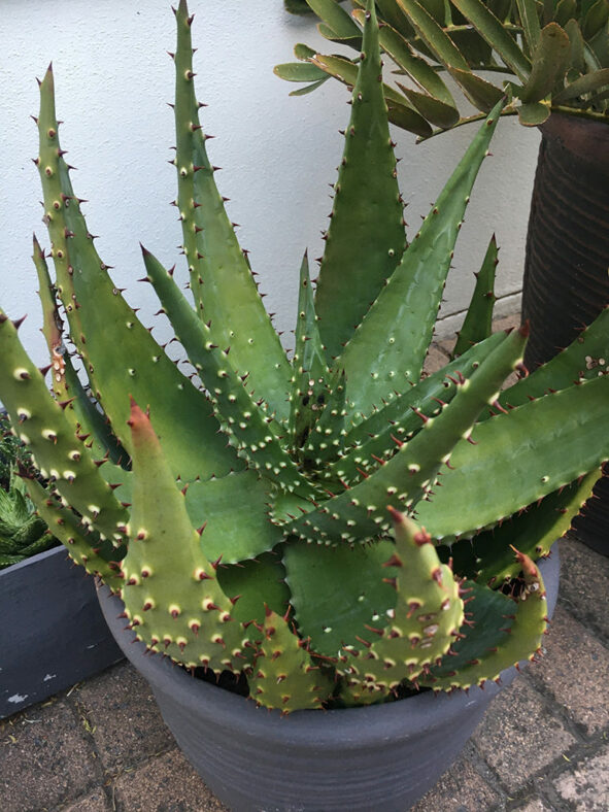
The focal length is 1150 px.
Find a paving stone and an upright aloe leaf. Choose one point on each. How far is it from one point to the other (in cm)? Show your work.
Paving stone: at (520, 735), depth ≈ 128.4 cm
Upright aloe leaf: at (116, 323), depth ≈ 101.7 cm
Offset across the image ≈ 59.9 cm
Depth offset = 128.4 − 101.7 = 26.7 cm
Total distance = √(offset across the image² + depth offset²) = √(59.9² + 26.7²) = 65.6 cm
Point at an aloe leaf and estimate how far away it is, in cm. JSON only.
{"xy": [218, 246], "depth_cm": 106.2}
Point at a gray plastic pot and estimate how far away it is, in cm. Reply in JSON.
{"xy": [311, 740], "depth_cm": 93.5}
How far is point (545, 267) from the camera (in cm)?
136.1
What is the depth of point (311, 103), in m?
1.466
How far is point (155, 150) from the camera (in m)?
1.378
